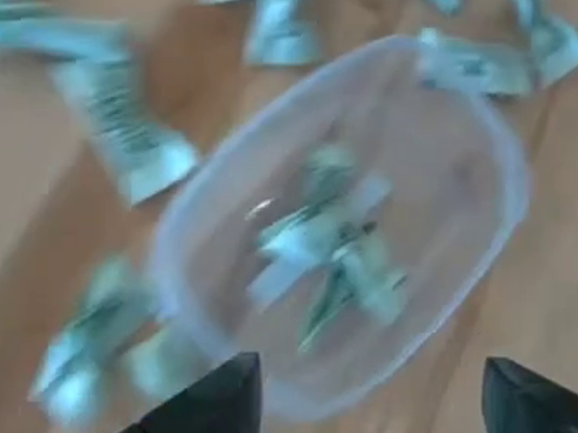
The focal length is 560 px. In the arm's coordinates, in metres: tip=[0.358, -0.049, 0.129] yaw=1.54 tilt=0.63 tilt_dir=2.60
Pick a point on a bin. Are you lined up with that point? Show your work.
Bin: at (466, 232)
Going straight down, the gripper lands at: (249, 392)
Error right in the image ≈ 0.103 m
Error up in the image ≈ 0.076 m
Image right, in the arm's axes = (cos(yaw), sin(yaw)) = (cos(1.54), sin(1.54)) = (0.031, 1.000)
Image up, in the arm's axes = (-sin(yaw), cos(yaw)) = (-1.000, 0.031)
Move = error right × image right + error up × image up = 0.103 × (0.031, 1.000) + 0.076 × (-1.000, 0.031) = (-0.073, 0.105) m
New position = tip + move = (0.358, -0.049) + (-0.073, 0.105) = (0.285, 0.056) m
Distance to move = √((-0.073)² + 0.105²) = 0.128 m
Lined up (within 0.02 m)? 0.128 ≥ 0.02, so no
